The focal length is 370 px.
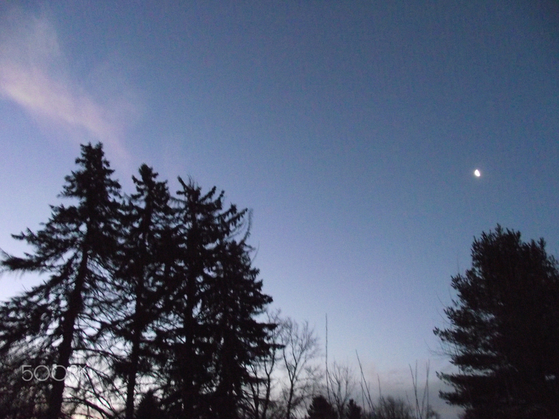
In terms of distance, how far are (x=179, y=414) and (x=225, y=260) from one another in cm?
610

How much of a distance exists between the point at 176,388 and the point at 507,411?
1326cm

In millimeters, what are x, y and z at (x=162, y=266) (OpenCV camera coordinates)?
(-5426, 2628, 17156)

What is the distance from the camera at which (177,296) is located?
631 inches

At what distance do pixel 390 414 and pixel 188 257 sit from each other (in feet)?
35.1

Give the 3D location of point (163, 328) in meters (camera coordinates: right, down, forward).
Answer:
(-4.82, 4.94, 15.42)

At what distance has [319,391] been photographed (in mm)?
24766

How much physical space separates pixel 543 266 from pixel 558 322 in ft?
10.5

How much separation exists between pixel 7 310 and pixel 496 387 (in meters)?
18.1

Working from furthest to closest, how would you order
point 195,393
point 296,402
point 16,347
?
point 296,402 → point 195,393 → point 16,347

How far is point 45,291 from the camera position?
1316 centimetres

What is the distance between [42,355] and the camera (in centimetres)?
1223

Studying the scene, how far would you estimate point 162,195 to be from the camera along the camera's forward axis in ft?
61.9

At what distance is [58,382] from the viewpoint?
12.1 m

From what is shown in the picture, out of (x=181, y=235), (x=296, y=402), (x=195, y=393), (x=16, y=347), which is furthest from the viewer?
(x=296, y=402)

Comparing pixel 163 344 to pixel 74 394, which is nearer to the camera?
pixel 74 394

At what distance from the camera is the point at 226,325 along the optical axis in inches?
636

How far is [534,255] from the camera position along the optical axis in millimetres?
19078

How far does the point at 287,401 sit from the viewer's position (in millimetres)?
21719

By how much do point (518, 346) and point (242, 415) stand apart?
1249 cm

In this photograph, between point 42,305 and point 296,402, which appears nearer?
point 42,305

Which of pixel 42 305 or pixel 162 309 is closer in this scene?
pixel 42 305

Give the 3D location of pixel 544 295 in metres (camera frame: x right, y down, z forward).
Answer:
(12.41, 4.05, 17.36)
